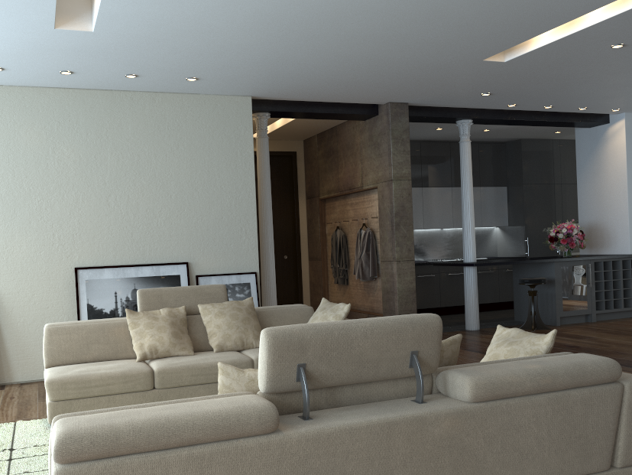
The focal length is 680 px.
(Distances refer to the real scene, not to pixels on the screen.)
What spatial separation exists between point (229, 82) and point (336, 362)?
16.5ft

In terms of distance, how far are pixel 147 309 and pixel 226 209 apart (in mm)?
2109

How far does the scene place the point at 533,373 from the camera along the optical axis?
282 cm

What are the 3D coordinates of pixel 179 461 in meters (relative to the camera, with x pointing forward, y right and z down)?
(2.24, -0.46, 0.75)

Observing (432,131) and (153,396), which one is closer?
(153,396)

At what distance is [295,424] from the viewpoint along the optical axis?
98.6 inches

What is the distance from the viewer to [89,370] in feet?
16.6

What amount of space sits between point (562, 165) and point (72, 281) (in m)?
9.00

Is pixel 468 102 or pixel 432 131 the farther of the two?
pixel 432 131

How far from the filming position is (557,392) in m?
2.87

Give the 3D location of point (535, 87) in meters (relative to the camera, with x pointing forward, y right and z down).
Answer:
(8.03, 2.57, -1.75)

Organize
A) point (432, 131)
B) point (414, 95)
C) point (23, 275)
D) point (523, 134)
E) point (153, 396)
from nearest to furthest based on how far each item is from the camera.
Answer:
point (153, 396)
point (23, 275)
point (414, 95)
point (432, 131)
point (523, 134)

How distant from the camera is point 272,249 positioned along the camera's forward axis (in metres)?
8.26

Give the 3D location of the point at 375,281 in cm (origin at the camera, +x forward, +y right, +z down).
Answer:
(919, 81, 60)

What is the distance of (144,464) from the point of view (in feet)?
7.20

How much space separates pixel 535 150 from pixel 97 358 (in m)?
9.13

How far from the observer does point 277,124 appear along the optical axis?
998 centimetres

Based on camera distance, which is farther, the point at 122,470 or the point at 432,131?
the point at 432,131

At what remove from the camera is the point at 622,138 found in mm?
9997

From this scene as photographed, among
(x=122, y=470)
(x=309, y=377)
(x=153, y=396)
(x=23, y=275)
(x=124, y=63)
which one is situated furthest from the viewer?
(x=23, y=275)

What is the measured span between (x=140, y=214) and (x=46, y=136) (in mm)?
1222

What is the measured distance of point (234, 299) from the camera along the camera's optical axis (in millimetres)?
7565

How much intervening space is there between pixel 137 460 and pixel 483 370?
1.44 m
